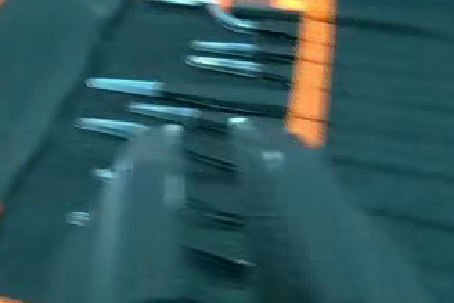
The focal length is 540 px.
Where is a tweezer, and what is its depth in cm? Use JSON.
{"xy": [258, 101], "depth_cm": 19.7}
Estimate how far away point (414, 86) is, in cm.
19.8
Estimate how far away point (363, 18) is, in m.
0.226
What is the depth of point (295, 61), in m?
0.214
